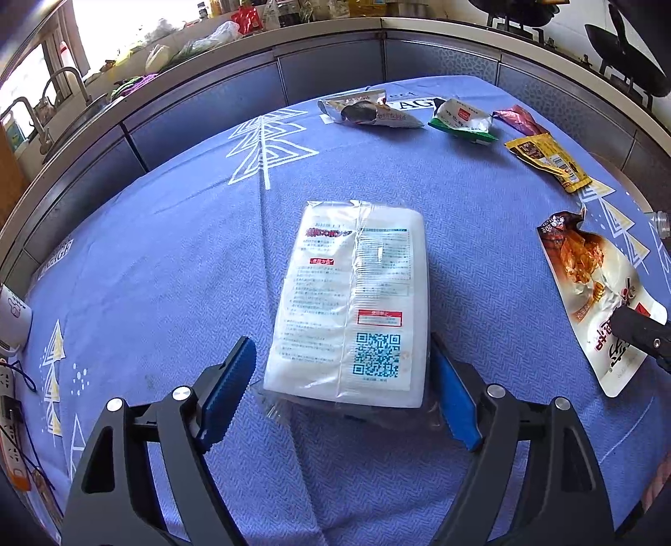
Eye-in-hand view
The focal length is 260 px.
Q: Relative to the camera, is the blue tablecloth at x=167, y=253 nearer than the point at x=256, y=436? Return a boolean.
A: false
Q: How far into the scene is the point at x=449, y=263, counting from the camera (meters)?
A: It's about 0.140 m away.
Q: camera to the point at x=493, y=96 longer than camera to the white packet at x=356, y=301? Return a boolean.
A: true
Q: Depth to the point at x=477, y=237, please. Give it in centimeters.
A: Its depth is about 14.7 cm.
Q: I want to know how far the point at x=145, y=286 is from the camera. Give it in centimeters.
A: Maybe 16.3 cm.
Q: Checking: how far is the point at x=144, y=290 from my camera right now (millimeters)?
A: 161 mm.
